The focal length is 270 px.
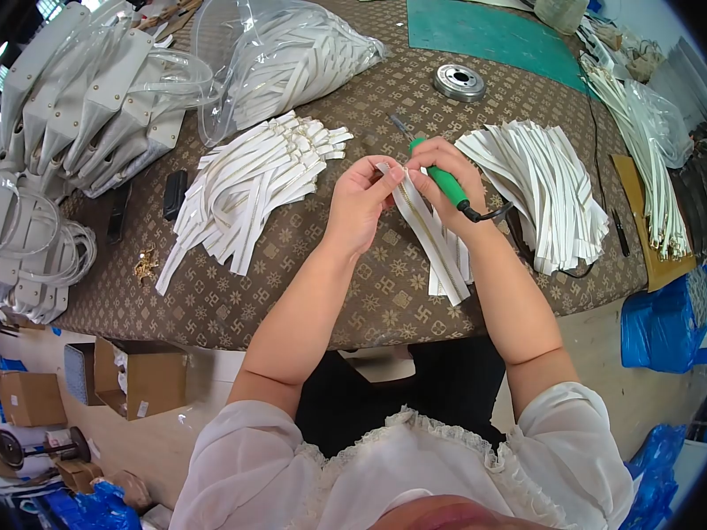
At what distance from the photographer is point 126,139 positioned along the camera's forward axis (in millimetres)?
377

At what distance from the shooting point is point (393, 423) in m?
0.276

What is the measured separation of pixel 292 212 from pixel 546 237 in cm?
39.9

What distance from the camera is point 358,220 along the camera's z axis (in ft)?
0.919

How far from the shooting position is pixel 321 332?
1.063 ft

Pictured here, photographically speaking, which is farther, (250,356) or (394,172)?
(250,356)

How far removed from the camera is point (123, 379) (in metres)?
0.902

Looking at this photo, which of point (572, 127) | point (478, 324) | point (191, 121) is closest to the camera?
point (478, 324)

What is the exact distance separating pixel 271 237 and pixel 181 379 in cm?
123.1

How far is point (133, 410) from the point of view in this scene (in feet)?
2.454

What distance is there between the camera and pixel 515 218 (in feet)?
1.246

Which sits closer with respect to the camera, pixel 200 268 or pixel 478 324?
pixel 478 324

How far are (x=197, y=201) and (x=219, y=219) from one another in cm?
7.1

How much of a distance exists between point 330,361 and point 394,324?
28.9cm

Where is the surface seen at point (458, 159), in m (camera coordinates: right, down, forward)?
(0.113, -0.112, 0.259)

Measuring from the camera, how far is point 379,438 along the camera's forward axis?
25.1 centimetres

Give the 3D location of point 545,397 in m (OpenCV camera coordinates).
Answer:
(0.208, 0.142, 0.211)

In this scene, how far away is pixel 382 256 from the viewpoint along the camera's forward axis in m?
0.390

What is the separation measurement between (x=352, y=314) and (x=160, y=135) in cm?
58.1

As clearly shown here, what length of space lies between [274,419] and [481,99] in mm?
654

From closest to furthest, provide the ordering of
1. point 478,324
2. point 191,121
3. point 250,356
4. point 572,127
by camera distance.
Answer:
point 250,356 < point 478,324 < point 572,127 < point 191,121

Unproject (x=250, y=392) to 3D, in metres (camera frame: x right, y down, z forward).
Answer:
(-0.125, 0.157, 0.291)
